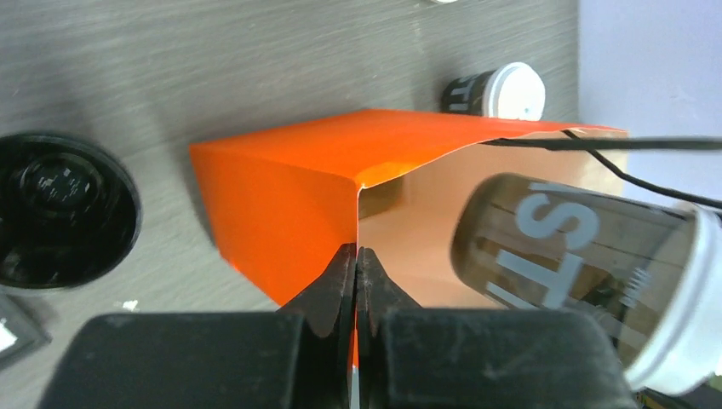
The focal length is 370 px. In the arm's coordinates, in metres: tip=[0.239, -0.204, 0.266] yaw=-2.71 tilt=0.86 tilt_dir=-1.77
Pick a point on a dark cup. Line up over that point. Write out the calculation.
Dark cup: at (68, 192)
Going straight down, the gripper lands at: (210, 179)
Offset right in the picture ≈ -0.108 m
Offset up in the picture ≈ 0.002 m
Picture right, in the arm's axes = (cos(yaw), sin(yaw)) = (cos(-2.71), sin(-2.71)) = (-0.908, -0.418)
Picture up, in the arm's axes = (-sin(yaw), cos(yaw)) = (0.418, -0.908)
Move = offset right · picture right + offset up · picture up = -0.108 · (-0.908, -0.418) + 0.002 · (0.418, -0.908) = (0.099, 0.043) m
Goal = tip + move = (0.239, -0.204) + (0.099, 0.043) = (0.338, -0.161) m
Distance to move = √(0.099² + 0.043²) = 0.108 m
Lined up to begin with (within 0.02 m)? 0.108 ≥ 0.02, so no
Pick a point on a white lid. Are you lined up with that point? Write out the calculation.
White lid: at (515, 91)
Going straight down, the gripper lands at: (210, 179)
Offset right in the picture ≈ 0.318 m
Offset up in the picture ≈ 0.089 m
Picture right, in the arm's axes = (cos(yaw), sin(yaw)) = (cos(-2.71), sin(-2.71)) = (-0.908, -0.418)
Picture up, in the arm's axes = (-sin(yaw), cos(yaw)) = (0.418, -0.908)
Move = offset right · picture right + offset up · picture up = 0.318 · (-0.908, -0.418) + 0.089 · (0.418, -0.908) = (-0.252, -0.214) m
Goal = tip + move = (0.239, -0.204) + (-0.252, -0.214) = (-0.013, -0.418) m
Distance to move = √((-0.252)² + (-0.214)²) = 0.331 m
Lined up (within 0.02 m)? 0.331 ≥ 0.02, so no
